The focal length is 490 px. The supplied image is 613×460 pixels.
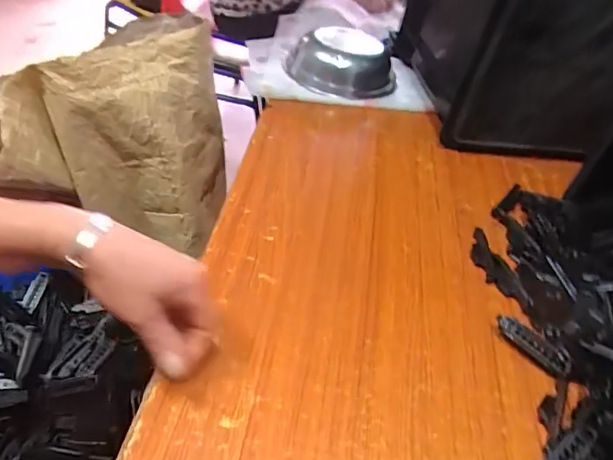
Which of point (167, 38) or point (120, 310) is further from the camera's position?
point (167, 38)

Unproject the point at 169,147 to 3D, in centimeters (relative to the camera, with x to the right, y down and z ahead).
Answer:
(-20.3, -12.3, 72.3)

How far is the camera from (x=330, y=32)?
0.853 metres

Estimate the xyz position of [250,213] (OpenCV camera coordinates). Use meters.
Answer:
(-0.065, -0.019, 0.568)

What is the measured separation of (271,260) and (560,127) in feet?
1.449

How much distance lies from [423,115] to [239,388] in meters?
0.533

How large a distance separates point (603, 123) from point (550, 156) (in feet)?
0.268

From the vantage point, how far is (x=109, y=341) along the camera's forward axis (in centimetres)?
70.1

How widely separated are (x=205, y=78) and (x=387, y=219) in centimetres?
35.4

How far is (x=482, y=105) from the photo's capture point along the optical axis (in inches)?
25.80

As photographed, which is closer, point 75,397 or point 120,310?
point 120,310

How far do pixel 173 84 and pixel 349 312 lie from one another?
432mm

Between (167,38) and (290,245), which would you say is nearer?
(290,245)

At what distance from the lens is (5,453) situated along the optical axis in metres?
0.591

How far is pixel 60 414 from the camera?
0.634m

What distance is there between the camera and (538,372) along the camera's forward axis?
0.473 meters

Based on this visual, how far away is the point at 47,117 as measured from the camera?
2.234 feet

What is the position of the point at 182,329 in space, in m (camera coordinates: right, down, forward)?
(-0.101, 0.081, 0.397)

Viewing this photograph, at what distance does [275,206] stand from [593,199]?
41.8 centimetres

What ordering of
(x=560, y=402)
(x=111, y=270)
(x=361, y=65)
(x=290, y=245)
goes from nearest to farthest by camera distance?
(x=111, y=270)
(x=560, y=402)
(x=290, y=245)
(x=361, y=65)

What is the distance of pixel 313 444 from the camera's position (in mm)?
398

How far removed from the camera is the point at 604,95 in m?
0.628

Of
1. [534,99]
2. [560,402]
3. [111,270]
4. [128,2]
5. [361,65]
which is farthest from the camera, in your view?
[128,2]
